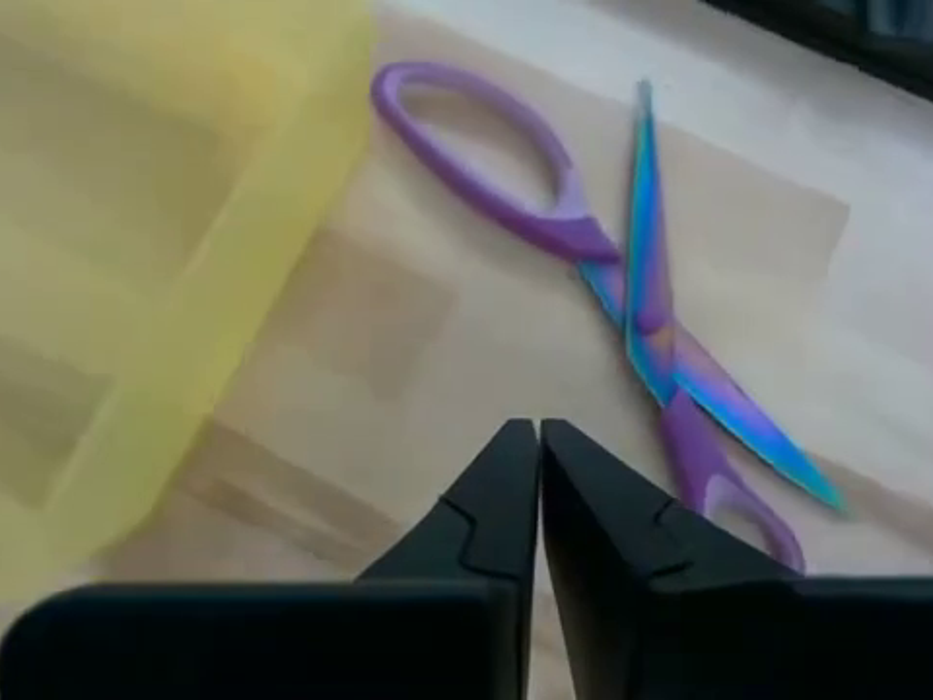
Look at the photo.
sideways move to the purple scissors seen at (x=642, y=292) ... Right: 40 mm
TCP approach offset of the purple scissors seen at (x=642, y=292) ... 110 mm
